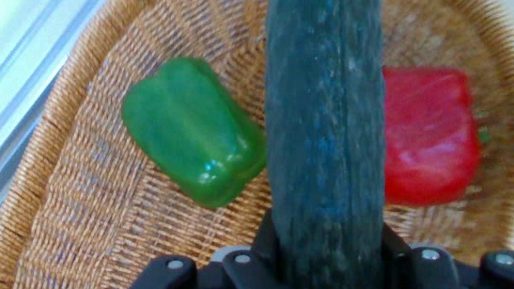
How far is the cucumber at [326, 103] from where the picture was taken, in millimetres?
144 mm, roughly.
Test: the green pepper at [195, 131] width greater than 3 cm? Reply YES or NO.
YES
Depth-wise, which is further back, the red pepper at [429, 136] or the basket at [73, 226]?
That would be the basket.
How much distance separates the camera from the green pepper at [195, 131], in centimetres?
31.6 cm or so.
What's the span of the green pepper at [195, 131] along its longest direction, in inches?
Around 3.4 in, longest side.
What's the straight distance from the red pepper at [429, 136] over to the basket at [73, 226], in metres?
The distance is about 0.219 m.
